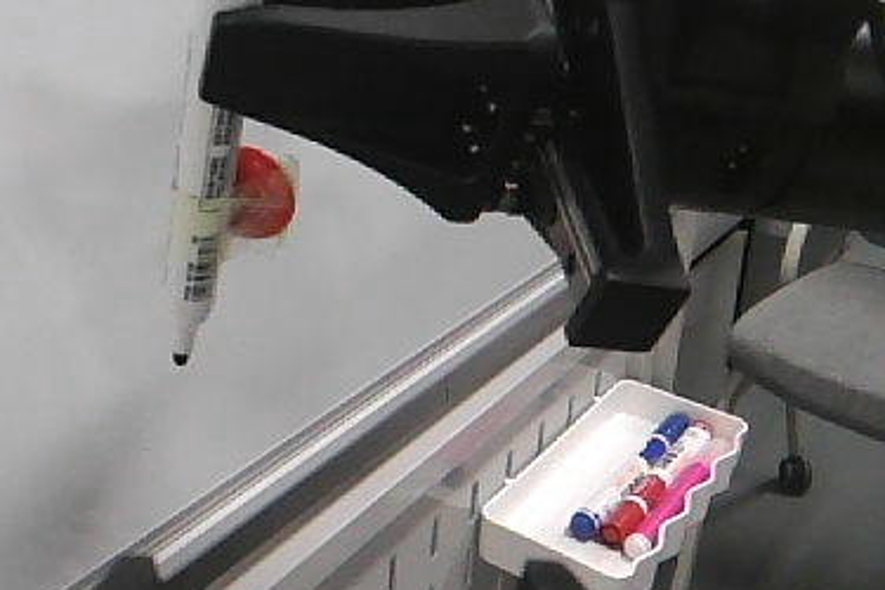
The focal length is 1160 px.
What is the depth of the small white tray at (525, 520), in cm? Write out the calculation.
Real span ~ 9.6 cm
Edge pixels: (553, 444), (681, 541)
Apparent span = sqrt((681 - 553)**2 + (541 - 444)**2) = 161 px
Depth = focal length * real span / apparent span = 1160 * 9.6 / 161 = 69.2 cm
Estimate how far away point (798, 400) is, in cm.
138.8
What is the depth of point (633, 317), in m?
0.227
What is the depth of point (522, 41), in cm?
24.3
